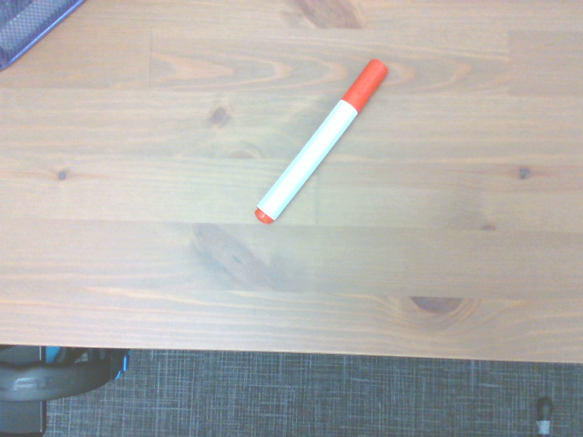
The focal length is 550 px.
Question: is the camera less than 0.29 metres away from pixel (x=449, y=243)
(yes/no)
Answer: no

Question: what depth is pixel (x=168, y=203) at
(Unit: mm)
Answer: about 381 millimetres

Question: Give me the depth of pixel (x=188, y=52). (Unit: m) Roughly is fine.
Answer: about 0.38 metres

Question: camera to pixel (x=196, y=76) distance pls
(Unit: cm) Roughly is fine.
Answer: about 38 centimetres

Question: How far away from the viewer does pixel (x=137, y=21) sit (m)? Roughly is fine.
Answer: about 0.39 metres

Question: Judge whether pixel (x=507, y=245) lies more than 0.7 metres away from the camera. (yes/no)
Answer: no

